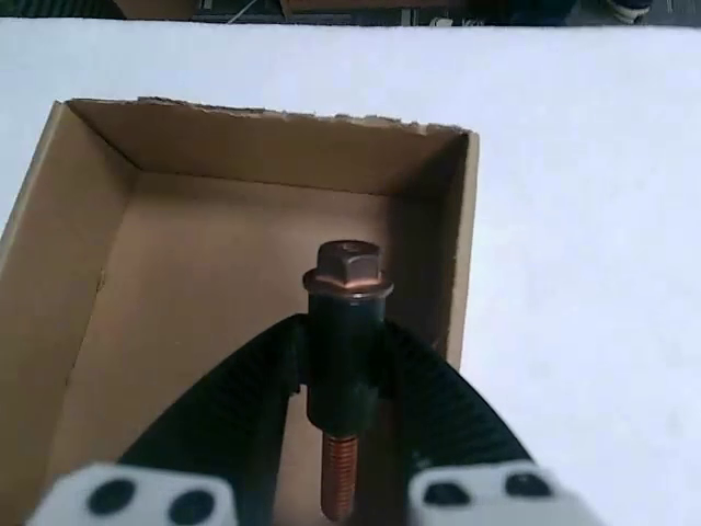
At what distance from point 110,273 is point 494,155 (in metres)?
0.179

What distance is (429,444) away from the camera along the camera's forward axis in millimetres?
88

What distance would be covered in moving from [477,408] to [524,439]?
9.9cm

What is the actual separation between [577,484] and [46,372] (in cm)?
20.4

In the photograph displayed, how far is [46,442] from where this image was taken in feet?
0.639

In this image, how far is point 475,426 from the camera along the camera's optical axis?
0.093 metres

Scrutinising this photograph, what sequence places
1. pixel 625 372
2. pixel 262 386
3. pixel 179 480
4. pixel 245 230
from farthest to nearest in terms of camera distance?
pixel 245 230 → pixel 625 372 → pixel 262 386 → pixel 179 480

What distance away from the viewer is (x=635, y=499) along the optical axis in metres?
0.174

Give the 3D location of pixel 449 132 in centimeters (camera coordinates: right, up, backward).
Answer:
(3.1, 4.5, -17.1)

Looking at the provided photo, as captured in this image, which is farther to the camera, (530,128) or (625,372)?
(530,128)

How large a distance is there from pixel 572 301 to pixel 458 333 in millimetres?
73

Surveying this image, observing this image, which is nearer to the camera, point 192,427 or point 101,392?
point 192,427

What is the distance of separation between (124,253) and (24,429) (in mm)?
79

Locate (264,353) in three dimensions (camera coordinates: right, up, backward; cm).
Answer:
(-2.3, -2.1, -11.7)

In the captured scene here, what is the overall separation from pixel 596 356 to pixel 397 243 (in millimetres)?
89

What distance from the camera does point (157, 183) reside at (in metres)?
0.231

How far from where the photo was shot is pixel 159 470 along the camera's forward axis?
3.14 inches

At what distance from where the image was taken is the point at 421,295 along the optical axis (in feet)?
0.664

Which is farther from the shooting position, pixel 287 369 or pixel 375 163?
pixel 375 163

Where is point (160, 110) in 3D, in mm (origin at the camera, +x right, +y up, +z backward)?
(-73, 56, -182)

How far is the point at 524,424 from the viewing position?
7.29 inches

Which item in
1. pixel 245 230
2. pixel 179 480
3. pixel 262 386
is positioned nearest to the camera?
pixel 179 480

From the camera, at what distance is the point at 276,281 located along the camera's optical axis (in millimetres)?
210
